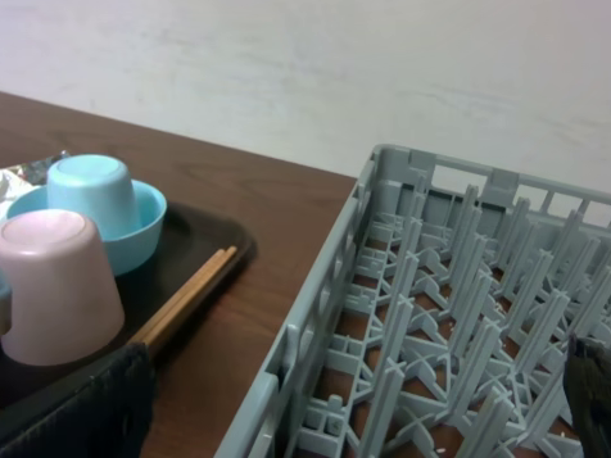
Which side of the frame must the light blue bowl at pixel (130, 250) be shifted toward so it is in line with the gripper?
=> right
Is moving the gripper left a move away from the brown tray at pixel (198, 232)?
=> no
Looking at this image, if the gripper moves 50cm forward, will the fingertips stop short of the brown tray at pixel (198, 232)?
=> no
